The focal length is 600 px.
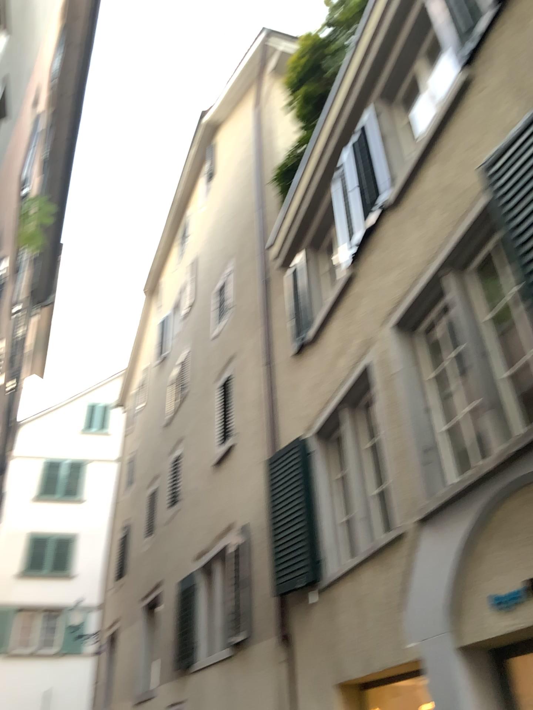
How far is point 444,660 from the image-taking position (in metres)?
3.87

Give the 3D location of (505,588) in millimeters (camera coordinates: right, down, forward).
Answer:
(1345, 1330, 3369)

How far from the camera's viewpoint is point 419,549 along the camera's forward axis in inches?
167

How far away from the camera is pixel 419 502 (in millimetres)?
4449

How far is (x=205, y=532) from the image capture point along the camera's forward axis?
13.4 ft

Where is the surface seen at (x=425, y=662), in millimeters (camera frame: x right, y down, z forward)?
(1082, 2134, 4098)

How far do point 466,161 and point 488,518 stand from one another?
2.49 m

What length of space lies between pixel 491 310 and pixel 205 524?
2468 mm

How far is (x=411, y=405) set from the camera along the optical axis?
470 cm

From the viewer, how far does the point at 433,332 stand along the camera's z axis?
471cm

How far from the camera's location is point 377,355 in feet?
16.4

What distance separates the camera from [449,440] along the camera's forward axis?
4.37m

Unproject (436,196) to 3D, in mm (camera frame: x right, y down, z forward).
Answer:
(1329, -1236, 4703)

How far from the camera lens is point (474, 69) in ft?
14.5
